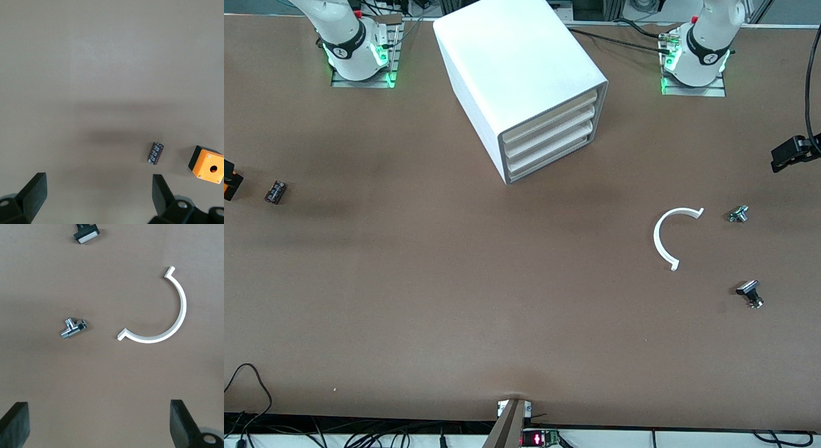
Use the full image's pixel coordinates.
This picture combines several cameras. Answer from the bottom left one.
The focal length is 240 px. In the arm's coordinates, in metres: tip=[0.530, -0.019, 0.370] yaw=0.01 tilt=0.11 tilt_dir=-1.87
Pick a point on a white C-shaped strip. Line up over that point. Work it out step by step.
White C-shaped strip: at (179, 319)
Spot straight below the gripper: (116, 311)
Offset right in the image ~ 0.134 m
Offset up in the image ~ -0.017 m
Image right, in the arm's axes = (cos(yaw), sin(yaw)) = (cos(0.01), sin(0.01)) = (1.000, 0.010)
Image up, in the arm's axes = (-sin(yaw), cos(yaw)) = (-0.010, 1.000)
Move = offset right * image right + offset up * image up = 0.134 * (1.000, 0.010) + (-0.017) * (-0.010, 1.000) = (0.134, -0.016) m
Goal = tip + move = (0.530, -0.019) + (0.134, -0.016) = (0.664, -0.035) m
Distance to move = sqrt(0.134**2 + (-0.016)**2) = 0.135 m
Lined up before moving (within 0.02 m)? 0.135 >= 0.02, so no
